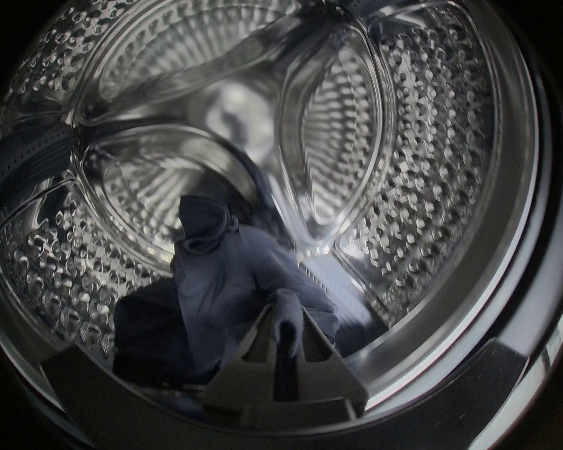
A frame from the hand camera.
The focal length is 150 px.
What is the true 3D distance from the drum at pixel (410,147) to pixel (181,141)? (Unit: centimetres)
32.7 centimeters
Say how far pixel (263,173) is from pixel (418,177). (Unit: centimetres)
23.0 centimeters
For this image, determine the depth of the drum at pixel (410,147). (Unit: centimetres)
18.0 centimeters
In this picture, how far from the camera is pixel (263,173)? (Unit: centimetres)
18.4 centimeters
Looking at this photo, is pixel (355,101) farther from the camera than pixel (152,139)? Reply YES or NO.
YES
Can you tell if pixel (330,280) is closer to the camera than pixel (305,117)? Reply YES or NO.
NO
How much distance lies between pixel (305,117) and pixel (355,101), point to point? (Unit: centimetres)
11.3 centimeters
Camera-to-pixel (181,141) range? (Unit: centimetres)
14.6 centimeters
